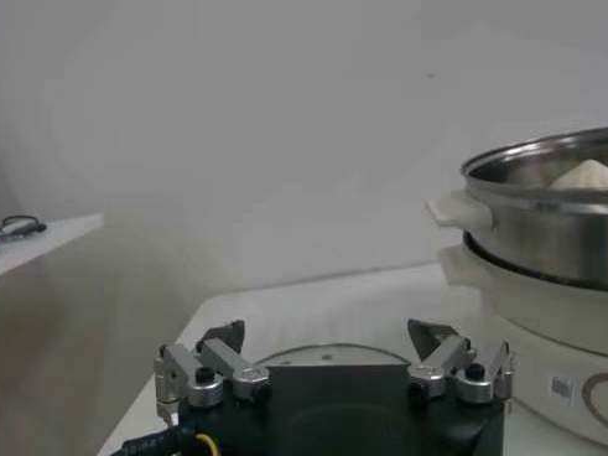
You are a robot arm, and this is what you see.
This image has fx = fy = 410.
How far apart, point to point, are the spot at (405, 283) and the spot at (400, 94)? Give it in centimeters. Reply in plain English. The 3D distance between the spot at (405, 283) and the spot at (400, 94) comes to 31.5 cm.
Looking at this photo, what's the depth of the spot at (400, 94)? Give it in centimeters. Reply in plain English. Measured from the camera, the spot at (400, 94) is 67.5 cm away.
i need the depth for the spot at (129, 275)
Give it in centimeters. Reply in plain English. In this image, the depth of the spot at (129, 275) is roughly 81.3 cm.
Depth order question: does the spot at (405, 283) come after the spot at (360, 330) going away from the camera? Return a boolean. true
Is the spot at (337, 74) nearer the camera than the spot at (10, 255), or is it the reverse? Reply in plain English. From the camera's viewpoint, the closer of the spot at (337, 74) and the spot at (10, 255) is the spot at (10, 255).
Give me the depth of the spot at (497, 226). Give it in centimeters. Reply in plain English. Measured from the camera, the spot at (497, 226) is 33.2 cm away.
